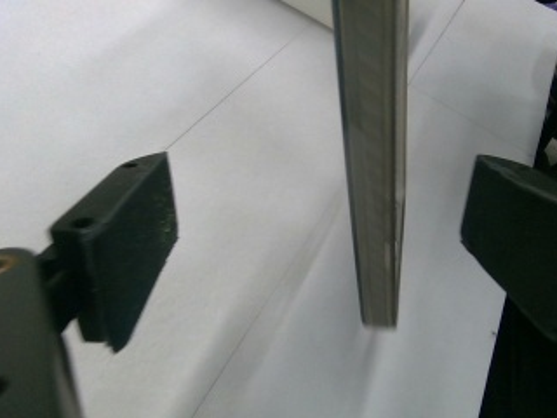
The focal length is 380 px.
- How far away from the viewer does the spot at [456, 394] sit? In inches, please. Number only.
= 6.7
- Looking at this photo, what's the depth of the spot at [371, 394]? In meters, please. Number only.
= 0.163
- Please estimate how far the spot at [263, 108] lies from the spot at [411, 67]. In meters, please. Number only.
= 0.138
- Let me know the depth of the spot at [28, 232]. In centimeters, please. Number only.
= 17.3
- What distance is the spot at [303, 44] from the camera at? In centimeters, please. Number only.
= 28.3
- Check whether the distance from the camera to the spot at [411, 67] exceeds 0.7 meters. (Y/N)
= N
